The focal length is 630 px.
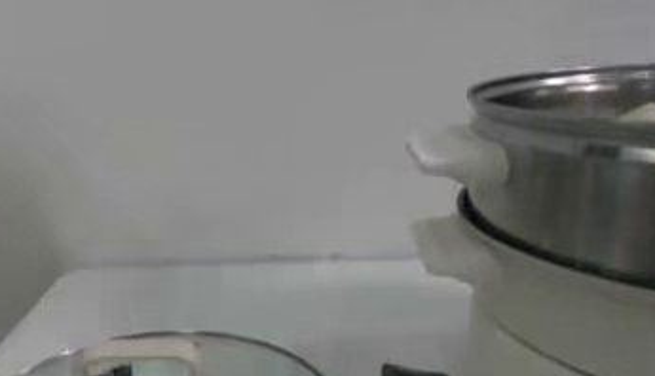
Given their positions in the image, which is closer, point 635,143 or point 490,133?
point 635,143

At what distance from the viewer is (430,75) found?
26.99 inches

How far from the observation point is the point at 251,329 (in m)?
0.565

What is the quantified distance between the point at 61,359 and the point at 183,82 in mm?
318

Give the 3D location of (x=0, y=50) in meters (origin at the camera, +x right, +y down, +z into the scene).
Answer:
(-0.356, -0.152, 0.642)

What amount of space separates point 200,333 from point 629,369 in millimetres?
350

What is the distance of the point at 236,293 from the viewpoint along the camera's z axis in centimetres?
63.9

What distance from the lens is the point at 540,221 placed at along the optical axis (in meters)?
0.331

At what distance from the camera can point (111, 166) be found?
2.244 ft

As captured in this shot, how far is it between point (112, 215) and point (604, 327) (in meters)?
0.541

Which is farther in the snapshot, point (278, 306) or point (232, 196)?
point (232, 196)

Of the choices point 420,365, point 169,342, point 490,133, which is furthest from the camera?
point 420,365

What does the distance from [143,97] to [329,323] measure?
0.316 m

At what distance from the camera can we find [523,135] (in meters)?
0.332

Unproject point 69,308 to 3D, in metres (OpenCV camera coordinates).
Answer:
(-0.264, 0.123, 0.600)

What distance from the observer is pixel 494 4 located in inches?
26.48

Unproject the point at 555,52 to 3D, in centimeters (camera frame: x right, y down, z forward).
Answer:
(22.7, -13.6, 69.0)

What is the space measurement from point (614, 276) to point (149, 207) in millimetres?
519

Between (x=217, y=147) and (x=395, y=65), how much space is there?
208mm

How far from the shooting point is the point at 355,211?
0.718 meters

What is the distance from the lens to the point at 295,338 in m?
0.547

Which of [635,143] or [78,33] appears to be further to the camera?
[78,33]

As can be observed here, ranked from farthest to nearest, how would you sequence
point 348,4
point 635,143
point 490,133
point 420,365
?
point 348,4
point 420,365
point 490,133
point 635,143
